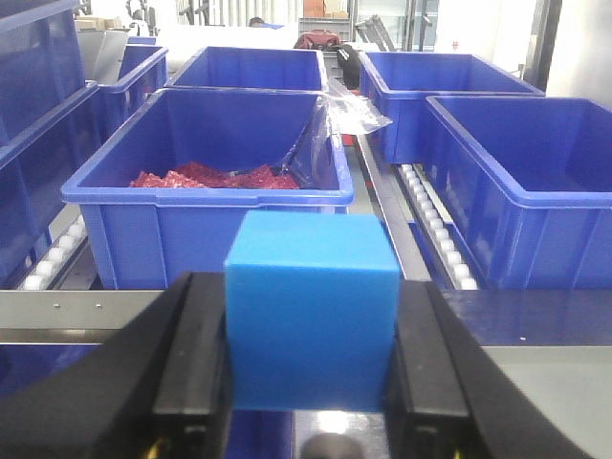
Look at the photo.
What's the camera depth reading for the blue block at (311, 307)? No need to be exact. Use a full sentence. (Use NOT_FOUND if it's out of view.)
The estimated depth of the blue block at (311, 307) from the camera is 4in.
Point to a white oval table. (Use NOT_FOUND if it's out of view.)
NOT_FOUND
